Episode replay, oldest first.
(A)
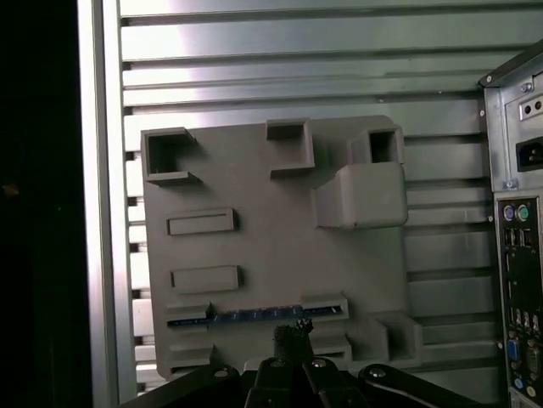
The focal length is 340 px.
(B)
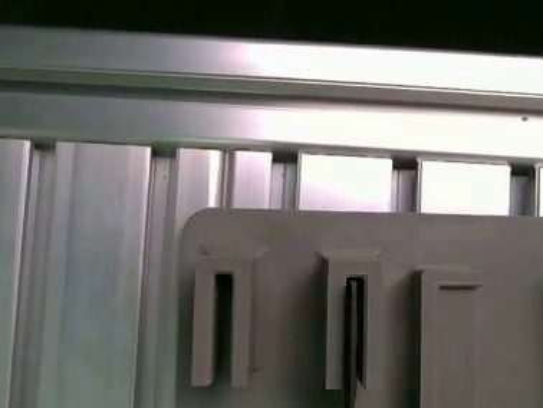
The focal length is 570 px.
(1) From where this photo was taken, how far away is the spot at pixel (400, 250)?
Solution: ~18 centimeters
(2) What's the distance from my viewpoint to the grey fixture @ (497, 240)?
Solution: ~18 centimeters
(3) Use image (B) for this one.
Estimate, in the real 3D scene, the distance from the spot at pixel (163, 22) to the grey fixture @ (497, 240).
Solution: ~88 centimeters
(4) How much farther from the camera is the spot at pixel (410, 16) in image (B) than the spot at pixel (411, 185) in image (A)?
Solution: 66 centimeters
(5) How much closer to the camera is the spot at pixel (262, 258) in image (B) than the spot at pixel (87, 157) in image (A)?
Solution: 11 centimeters
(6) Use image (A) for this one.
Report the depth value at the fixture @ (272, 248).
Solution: ~28 centimeters
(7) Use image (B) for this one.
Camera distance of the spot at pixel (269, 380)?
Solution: ~18 centimeters
